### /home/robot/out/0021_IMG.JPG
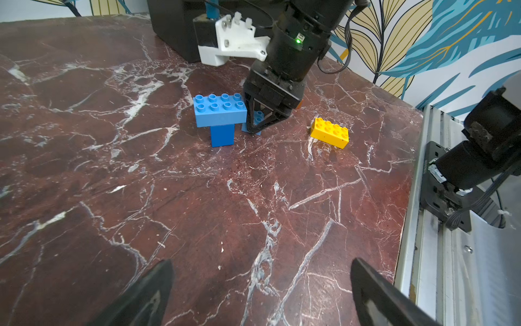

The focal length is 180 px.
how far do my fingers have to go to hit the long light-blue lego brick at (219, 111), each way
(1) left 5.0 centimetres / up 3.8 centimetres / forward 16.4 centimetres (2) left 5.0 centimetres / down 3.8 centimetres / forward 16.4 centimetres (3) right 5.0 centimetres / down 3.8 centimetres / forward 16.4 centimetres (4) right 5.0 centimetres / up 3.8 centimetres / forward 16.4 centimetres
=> (1)
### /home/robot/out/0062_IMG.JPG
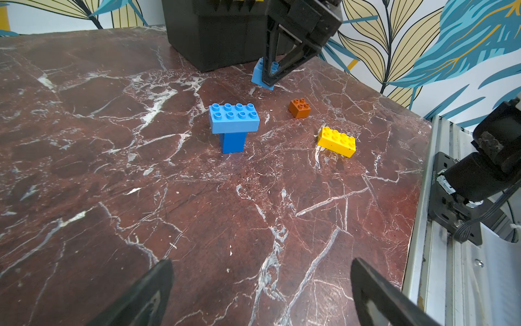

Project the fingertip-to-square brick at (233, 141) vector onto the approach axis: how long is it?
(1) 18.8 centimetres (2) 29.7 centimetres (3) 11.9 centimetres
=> (1)
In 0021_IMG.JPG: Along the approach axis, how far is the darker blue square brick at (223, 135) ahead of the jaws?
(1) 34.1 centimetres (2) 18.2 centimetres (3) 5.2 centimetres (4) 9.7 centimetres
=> (2)
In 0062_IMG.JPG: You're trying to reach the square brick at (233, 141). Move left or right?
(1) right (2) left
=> (2)
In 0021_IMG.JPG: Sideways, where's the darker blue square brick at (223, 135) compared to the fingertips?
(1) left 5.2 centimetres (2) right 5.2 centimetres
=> (1)
